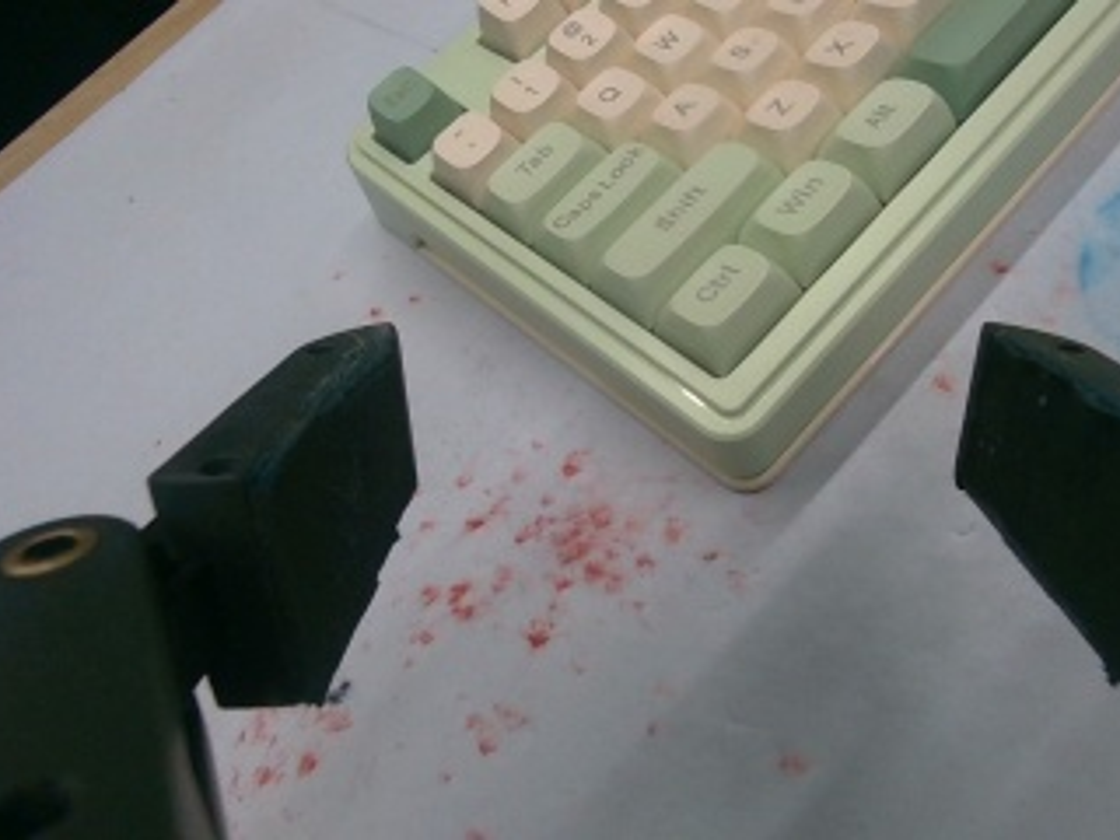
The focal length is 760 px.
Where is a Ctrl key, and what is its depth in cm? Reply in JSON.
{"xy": [733, 302], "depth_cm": 13.3}
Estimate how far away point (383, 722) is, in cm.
14.8
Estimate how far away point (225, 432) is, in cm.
7.7
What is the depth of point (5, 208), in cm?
30.8
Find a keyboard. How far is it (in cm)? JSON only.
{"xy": [705, 180], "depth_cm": 14.9}
